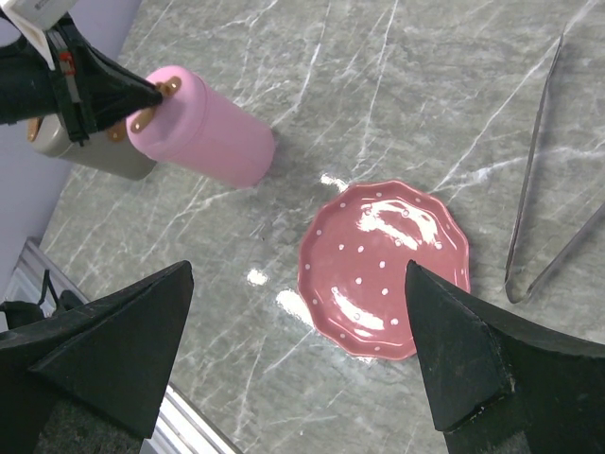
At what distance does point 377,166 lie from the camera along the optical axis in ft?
1.481

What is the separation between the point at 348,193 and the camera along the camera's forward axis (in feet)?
1.450

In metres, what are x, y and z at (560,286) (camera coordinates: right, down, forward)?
(0.236, 0.058, 0.347)

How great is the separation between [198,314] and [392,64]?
1.420ft

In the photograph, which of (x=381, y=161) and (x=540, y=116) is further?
(x=381, y=161)

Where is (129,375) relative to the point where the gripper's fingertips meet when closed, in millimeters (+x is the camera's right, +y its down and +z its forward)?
(-43, 22, -49)

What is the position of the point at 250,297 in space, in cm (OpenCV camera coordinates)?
(-8.1, 9.9, 50.7)

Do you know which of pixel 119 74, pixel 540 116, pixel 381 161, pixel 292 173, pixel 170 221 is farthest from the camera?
pixel 170 221

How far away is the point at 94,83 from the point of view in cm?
33.0

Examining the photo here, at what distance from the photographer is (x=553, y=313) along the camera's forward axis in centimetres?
34.6

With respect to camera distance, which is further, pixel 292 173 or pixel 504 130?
pixel 292 173

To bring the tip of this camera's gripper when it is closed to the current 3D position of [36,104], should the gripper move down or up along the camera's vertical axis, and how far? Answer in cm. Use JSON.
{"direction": "up", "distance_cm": 11.7}

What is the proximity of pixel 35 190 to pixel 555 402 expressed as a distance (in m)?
0.935

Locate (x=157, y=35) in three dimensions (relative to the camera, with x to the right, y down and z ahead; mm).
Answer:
(-290, -361, 701)

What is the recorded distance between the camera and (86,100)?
326 millimetres

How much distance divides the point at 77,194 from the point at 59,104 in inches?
20.03

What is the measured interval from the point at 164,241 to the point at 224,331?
7.38 inches

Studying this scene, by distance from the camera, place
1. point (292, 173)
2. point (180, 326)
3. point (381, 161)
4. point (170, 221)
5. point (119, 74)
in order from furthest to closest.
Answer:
1. point (170, 221)
2. point (292, 173)
3. point (381, 161)
4. point (119, 74)
5. point (180, 326)

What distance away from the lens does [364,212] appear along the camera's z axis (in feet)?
1.445

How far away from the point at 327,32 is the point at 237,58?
0.158m

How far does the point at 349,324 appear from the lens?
42.6 centimetres

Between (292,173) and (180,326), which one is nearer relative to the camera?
(180,326)

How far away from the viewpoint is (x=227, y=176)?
488 mm

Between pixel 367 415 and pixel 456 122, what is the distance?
1.122 ft

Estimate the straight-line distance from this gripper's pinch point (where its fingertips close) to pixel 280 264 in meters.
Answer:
0.347

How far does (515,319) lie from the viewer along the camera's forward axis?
90 mm

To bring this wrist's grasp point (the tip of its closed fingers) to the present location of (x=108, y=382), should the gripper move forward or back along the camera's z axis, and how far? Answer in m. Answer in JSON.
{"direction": "back", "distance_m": 0.060}
